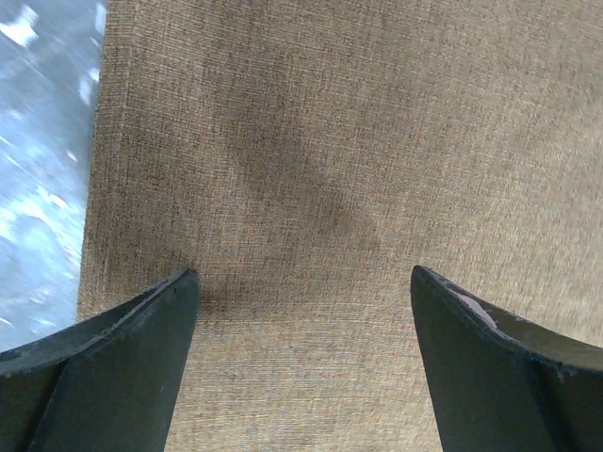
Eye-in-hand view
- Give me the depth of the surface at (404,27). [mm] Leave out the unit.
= 147
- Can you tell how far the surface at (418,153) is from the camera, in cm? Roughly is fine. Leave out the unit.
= 16
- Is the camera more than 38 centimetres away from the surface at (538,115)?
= No
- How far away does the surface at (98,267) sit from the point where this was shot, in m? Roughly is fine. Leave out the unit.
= 0.14
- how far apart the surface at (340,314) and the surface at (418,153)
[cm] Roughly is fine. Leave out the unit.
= 7
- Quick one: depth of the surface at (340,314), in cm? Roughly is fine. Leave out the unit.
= 17
